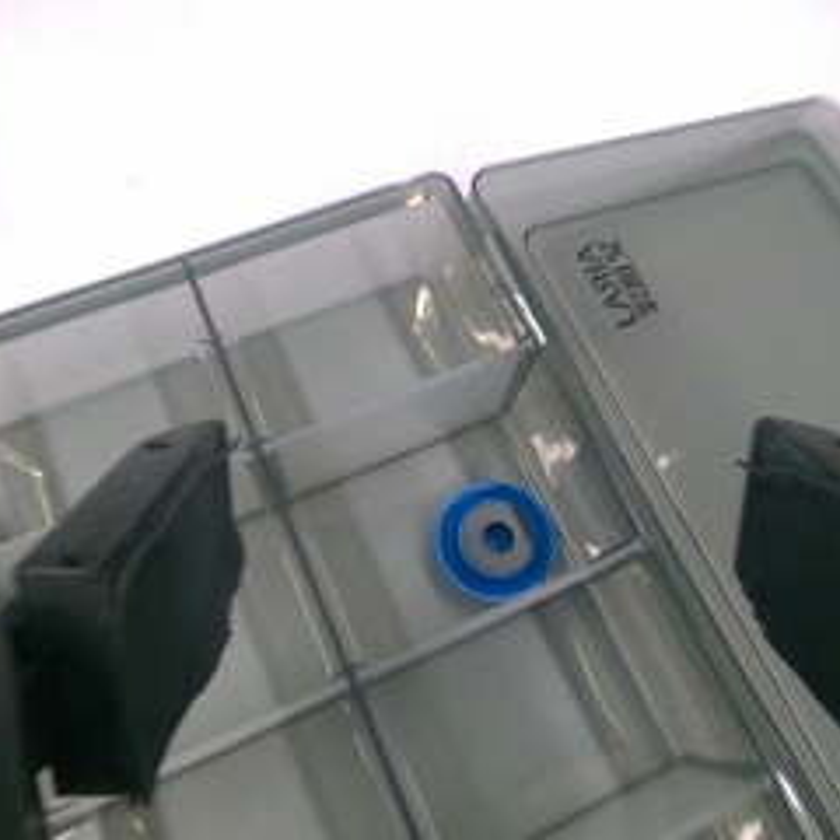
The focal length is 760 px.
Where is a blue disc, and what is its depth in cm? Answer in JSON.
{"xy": [495, 530], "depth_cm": 19.0}
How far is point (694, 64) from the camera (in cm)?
25.8
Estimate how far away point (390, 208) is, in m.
0.181
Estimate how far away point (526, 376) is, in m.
0.181
